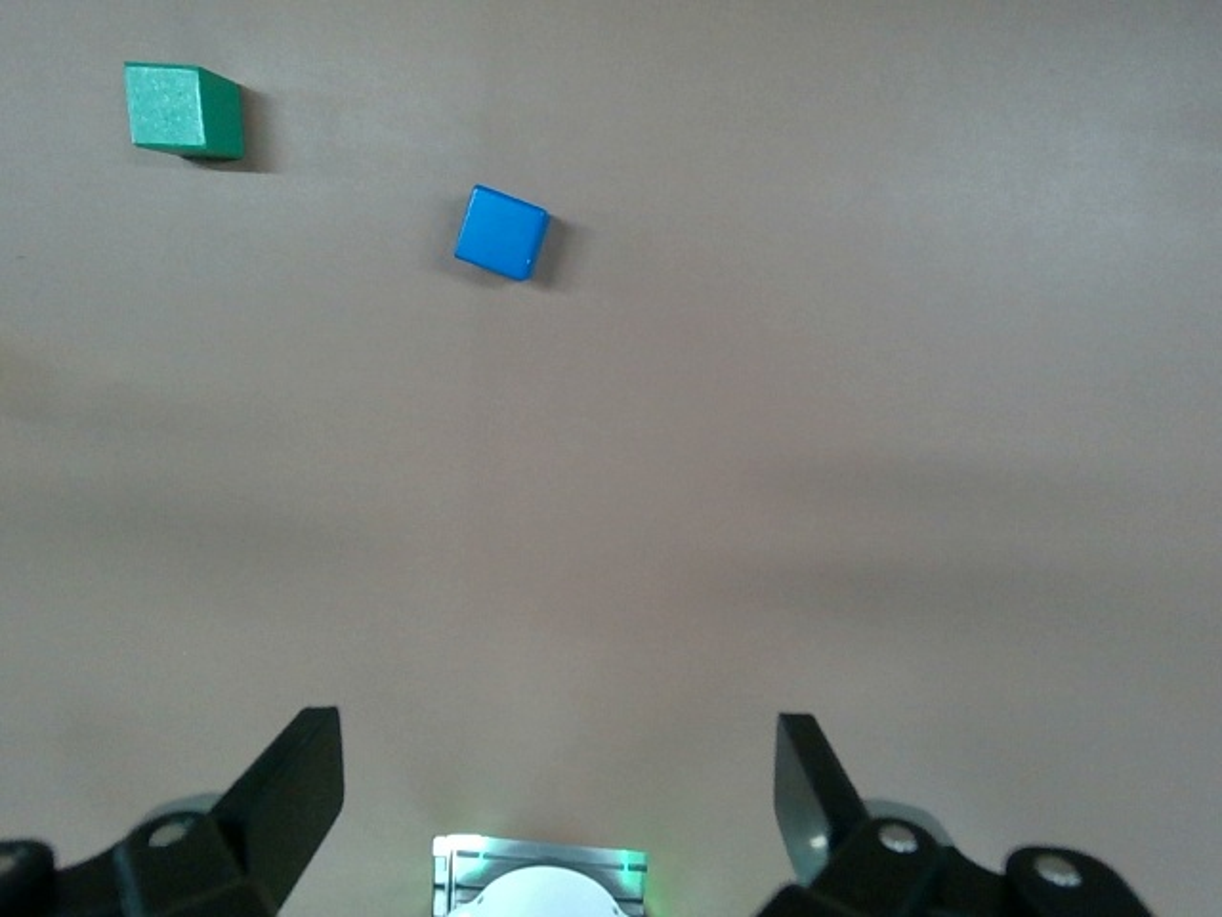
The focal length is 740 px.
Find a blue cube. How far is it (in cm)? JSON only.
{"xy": [503, 230], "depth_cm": 48.9}
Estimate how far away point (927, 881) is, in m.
0.096
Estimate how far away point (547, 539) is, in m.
0.597
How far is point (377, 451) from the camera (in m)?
0.579
